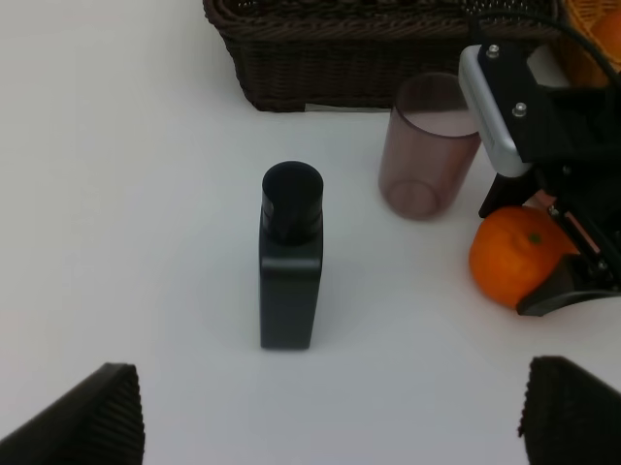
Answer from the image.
Input: Tell me the distance from the viewpoint to the mauve cup. No need to be exact.
Output: The picture puts the mauve cup at a depth of 40 centimeters.
Input: For alignment with the mauve cup, would you move the gripper left or right?
Output: Relative to my fingers, the mauve cup is on my right.
